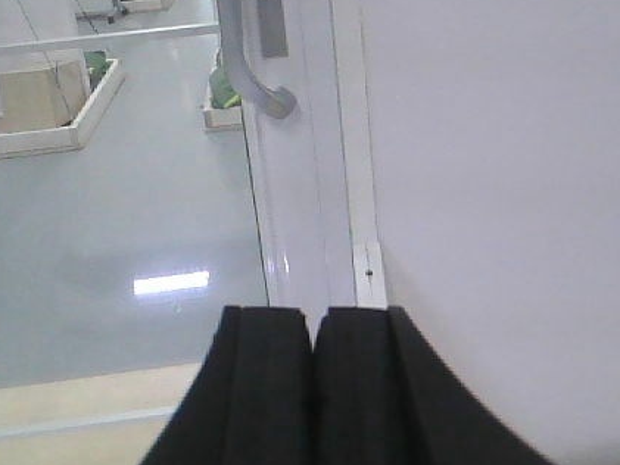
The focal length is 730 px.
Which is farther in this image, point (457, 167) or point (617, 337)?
point (617, 337)

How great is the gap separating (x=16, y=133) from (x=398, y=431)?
75.4 centimetres

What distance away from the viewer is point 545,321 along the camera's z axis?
2.942 feet

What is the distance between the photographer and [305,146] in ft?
2.534

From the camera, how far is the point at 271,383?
0.302ft

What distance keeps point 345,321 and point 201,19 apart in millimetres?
668

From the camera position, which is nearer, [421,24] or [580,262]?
[421,24]

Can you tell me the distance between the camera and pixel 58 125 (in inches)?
29.93

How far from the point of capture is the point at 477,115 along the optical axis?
77.5 cm

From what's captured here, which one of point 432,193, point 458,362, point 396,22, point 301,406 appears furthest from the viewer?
point 458,362

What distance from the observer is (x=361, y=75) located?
0.744 m

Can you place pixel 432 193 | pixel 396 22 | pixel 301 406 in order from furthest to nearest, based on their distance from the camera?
pixel 432 193 → pixel 396 22 → pixel 301 406

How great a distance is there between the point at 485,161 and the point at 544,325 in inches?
9.18

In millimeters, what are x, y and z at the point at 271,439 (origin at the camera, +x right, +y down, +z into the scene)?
(-4, 23, 83)

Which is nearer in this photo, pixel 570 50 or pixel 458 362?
pixel 570 50

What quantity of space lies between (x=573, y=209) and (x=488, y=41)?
22.6 centimetres

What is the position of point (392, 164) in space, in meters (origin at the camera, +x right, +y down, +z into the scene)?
(0.091, -0.074, 0.793)

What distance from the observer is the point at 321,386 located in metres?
0.093

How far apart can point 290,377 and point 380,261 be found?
2.458 ft

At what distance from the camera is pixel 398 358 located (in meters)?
0.097

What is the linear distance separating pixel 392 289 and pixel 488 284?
4.48 inches

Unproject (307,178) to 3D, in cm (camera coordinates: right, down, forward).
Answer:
(-0.2, -5.8, 79.0)

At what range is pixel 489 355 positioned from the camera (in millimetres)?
911
